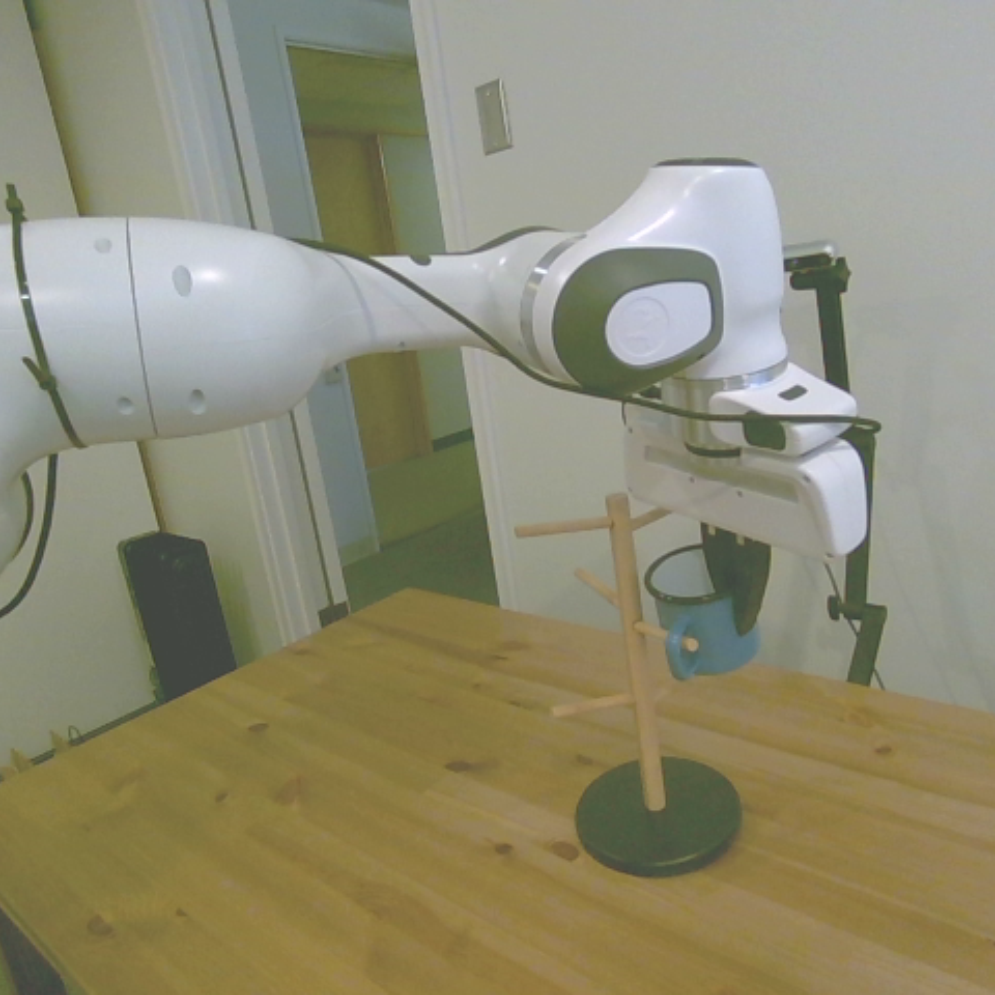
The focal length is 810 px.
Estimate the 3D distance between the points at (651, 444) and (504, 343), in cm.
14.8
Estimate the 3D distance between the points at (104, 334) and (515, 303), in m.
0.240
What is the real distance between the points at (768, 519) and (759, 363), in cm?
10.8
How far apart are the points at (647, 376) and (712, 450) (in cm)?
10.5
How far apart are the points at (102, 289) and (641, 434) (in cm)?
38.7
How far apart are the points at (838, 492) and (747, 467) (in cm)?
6.8
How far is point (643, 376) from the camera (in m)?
0.477
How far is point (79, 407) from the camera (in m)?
0.372
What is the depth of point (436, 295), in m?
0.537
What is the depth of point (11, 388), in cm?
35.5
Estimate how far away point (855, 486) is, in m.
0.517
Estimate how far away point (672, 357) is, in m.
0.477
